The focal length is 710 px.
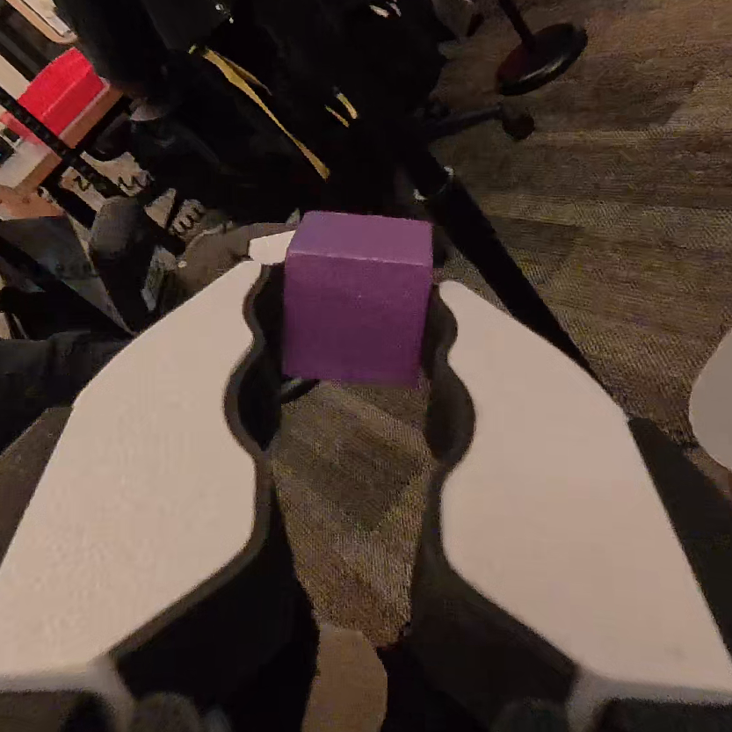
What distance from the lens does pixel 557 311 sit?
4.102ft

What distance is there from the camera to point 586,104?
1.58m

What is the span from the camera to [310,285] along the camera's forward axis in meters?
0.12

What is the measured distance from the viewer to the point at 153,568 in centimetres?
7.2

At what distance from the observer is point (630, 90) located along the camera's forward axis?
150.3 centimetres

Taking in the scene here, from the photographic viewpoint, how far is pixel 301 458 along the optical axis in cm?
142.8

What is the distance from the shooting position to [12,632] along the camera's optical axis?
0.07 metres

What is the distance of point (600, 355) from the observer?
3.698 ft

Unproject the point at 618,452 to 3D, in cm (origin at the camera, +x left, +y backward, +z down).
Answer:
(-3.1, -8.9, 1.0)

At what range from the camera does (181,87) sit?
1.30 meters
